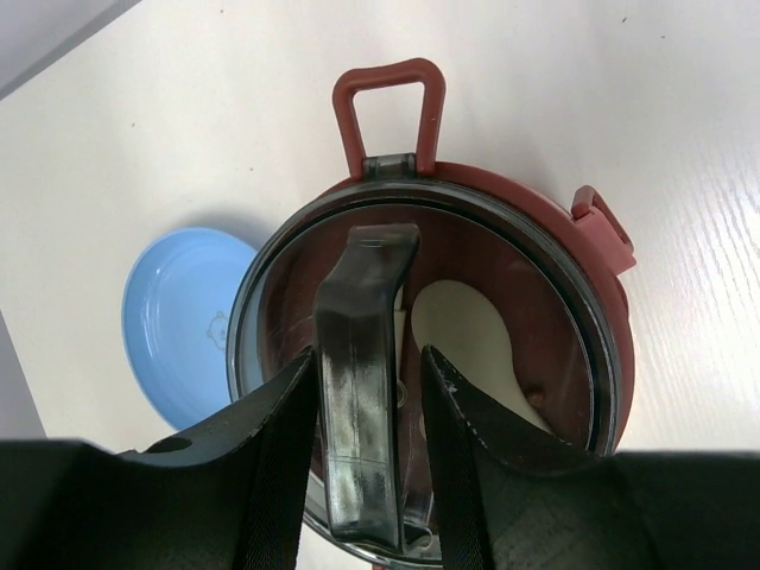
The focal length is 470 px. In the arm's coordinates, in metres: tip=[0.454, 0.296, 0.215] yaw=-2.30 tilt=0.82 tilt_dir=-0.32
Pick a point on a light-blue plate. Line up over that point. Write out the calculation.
Light-blue plate: pixel (183, 282)
Going straight down, the gripper lands at: (401, 331)
Error right in the picture ≈ -0.262 m
Error up in the picture ≈ -0.013 m, after correcting for the viewing angle (in raw pixels, the point is above the landing spot)
Picture right, in the arm's axes = (cos(yaw), sin(yaw)) = (cos(-2.30), sin(-2.30)) = (-0.666, -0.746)
Picture up, in the arm's axes = (-sin(yaw), cos(yaw)) = (0.746, -0.666)
Move = error right × picture right + error up × picture up = -0.262 × (-0.666, -0.746) + (-0.013) × (0.746, -0.666) = (0.165, 0.204) m
Goal = tip + move = (0.454, 0.296) + (0.165, 0.204) = (0.619, 0.500) m
Distance to move = √(0.165² + 0.204²) = 0.262 m
Lined up to begin with (within 0.02 m)? 0.262 ≥ 0.02, so no
